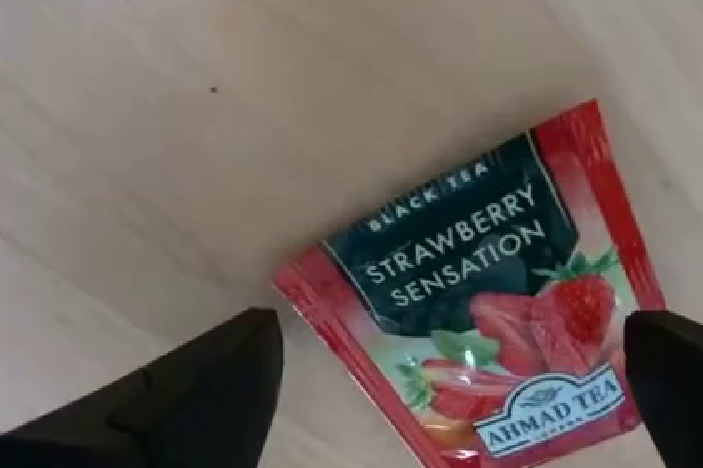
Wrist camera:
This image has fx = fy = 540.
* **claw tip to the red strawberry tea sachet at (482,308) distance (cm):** 0.6
